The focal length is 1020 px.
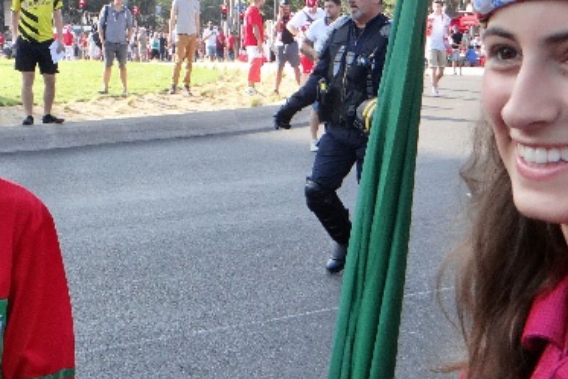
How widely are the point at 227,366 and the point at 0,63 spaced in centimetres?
3233

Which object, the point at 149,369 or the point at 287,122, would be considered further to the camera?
the point at 287,122

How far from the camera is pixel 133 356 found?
5180mm

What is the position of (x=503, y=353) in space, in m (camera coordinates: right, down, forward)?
(0.31, 0.24, 1.51)

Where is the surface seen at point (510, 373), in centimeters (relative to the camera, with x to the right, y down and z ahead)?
(32, 26, 147)

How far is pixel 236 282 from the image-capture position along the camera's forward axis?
6.64 metres

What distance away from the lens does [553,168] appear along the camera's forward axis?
52.2 inches

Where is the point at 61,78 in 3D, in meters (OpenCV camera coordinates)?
(-5.32, -2.66, 24.11)

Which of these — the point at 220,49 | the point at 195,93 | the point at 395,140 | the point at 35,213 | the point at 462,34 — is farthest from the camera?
the point at 220,49

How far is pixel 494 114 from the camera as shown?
1.39 meters

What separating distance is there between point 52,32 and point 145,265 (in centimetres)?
669

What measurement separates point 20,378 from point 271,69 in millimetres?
28112

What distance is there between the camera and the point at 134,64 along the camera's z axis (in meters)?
35.4

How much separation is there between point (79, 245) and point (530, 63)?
6.48 m

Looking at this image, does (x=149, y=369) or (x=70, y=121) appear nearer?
(x=149, y=369)

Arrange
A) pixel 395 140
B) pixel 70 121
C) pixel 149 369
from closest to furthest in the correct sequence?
pixel 395 140 < pixel 149 369 < pixel 70 121

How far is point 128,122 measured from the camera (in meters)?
14.5

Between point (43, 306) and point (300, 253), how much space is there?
223 inches

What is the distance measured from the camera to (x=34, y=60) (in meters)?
13.2

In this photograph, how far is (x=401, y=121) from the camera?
3.94 feet

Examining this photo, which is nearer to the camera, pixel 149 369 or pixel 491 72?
pixel 491 72

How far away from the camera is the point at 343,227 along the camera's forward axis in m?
7.13

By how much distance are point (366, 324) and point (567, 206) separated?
327 mm
